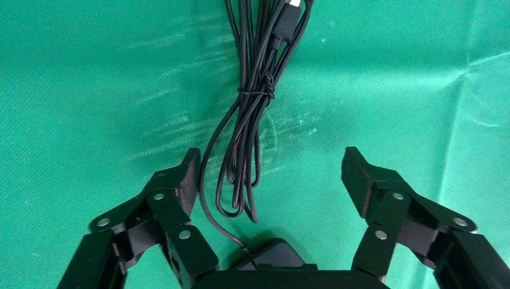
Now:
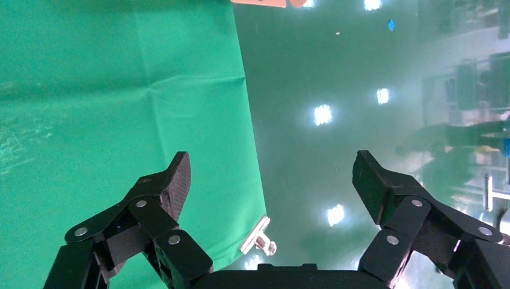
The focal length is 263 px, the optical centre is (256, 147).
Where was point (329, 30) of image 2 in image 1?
out of view
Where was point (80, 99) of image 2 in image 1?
[369, 74]
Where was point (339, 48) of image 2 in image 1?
out of view
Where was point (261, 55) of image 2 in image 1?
out of view
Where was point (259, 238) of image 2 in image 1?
out of view
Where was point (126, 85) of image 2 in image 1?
[435, 60]
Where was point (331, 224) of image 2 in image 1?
out of view
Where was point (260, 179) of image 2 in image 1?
out of view
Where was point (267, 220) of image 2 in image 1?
out of view
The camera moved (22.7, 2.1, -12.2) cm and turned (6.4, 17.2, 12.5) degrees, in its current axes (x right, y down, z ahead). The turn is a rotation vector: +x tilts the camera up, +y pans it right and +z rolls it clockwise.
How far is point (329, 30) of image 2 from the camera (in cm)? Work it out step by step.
Match in image 1: out of view, so can't triangulate
Depth: about 54.9 cm
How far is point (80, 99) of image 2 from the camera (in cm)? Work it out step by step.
Match in image 1: (369, 74)
Lens distortion: small
Corrected for the turn = (369, 74) rotated by (-6.4, -17.2, -12.5) degrees = (269, 96)
Disparity in x = 269 - 80 = 189 px
Pixels from centre = 269 - 256 = 13 px
Depth = (focal length * move right - pixels from centre * move ahead) / disparity = (263 * 22.7 - 13 * (-12.2)) / 189 = (5970.1 - (-158.6)) / 189 = 6128.7 / 189 = 32.4 cm
